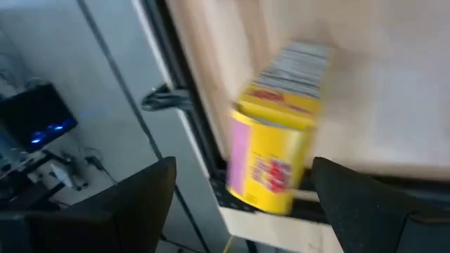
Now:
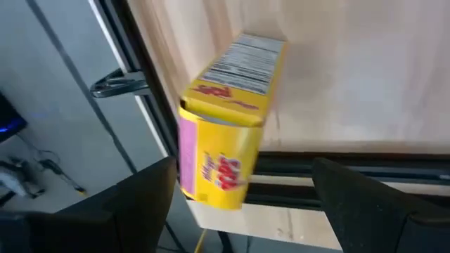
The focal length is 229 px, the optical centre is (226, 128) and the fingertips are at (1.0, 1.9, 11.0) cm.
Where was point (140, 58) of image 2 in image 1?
[185, 75]
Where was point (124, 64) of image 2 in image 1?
[170, 80]
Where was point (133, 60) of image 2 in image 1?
[179, 76]
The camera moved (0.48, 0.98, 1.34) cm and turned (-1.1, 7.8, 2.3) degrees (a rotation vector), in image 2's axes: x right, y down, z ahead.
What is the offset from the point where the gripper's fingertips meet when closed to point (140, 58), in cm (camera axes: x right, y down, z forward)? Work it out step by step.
In image 1: (185, 75)
Lens distortion: small
With the camera's turn undone = (185, 75) rotated by (1.1, -7.8, -2.3) degrees = (149, 71)
Parallax in y = 71 - 58 = 13 px
Pixels from centre = 71 - 128 = -57 px
Depth = (focal length * move down - pixels from centre * move ahead) / parallax = (229 * 0.98 - (-57) * 1.34) / 13 = (224.42 - (-76.38)) / 13 = 300.8 / 13 = 23.1 cm
Right of the camera = (x - centre x) * depth / focal length = (140 - 226) * 23.1 / 229 = -8.7 cm
Down from the camera = (y - centre y) * depth / focal length = (58 - 128) * 23.1 / 229 = -7.1 cm
Offset = (right, down, depth) - fingertips = (-8.7, -7.1, 23.1) - (1.0, 1.9, 11.0) = (-9.7, -9.0, 12.1) cm
Between the fingers? no
